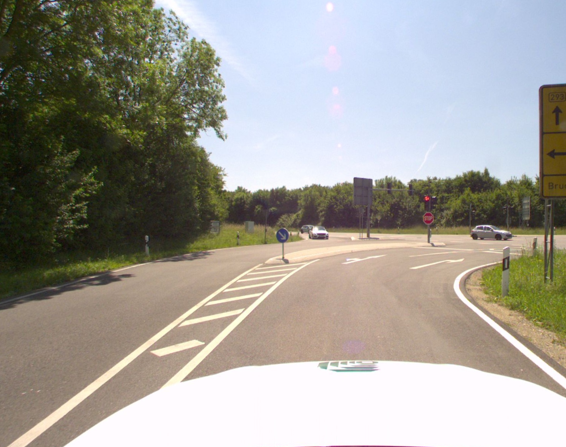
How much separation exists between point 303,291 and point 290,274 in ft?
9.60

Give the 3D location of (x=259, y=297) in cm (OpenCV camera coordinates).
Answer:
(-41, 147, 768)

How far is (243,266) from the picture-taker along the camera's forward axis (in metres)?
13.9

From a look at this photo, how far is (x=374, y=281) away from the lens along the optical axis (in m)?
9.42

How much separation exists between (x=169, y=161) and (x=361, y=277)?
62.5ft

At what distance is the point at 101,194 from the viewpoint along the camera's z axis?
19.6 metres

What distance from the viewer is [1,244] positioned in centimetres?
1445

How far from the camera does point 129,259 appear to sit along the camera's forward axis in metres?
16.3

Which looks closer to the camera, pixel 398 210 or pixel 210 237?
pixel 210 237

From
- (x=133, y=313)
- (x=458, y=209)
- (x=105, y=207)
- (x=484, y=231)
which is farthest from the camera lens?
(x=458, y=209)

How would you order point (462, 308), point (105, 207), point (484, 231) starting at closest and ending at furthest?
point (462, 308) → point (105, 207) → point (484, 231)

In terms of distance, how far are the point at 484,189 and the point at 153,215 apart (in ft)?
228

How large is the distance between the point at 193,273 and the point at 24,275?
445 cm

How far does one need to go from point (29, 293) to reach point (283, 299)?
6.16 metres

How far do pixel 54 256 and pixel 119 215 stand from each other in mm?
4376

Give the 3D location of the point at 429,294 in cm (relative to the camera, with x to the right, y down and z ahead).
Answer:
(307, 146, 739)

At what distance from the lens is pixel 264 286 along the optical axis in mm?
9137

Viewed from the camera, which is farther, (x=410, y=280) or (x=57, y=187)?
(x=57, y=187)

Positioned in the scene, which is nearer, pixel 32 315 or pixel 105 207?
pixel 32 315

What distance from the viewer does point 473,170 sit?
7157cm

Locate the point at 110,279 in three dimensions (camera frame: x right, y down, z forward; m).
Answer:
(-4.66, 1.55, 11.35)

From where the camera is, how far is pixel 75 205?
1595 centimetres

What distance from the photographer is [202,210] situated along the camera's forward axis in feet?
102
